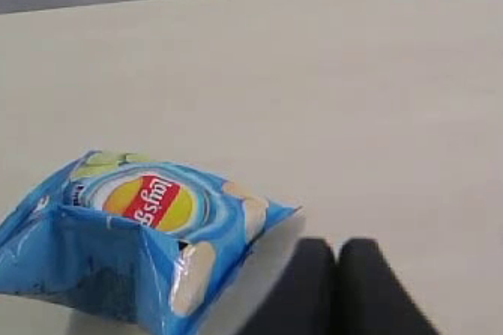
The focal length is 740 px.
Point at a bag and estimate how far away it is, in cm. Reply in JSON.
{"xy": [125, 233], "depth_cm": 30.8}
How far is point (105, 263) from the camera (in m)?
0.322
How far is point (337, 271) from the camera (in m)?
0.103
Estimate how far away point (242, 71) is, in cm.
54.7
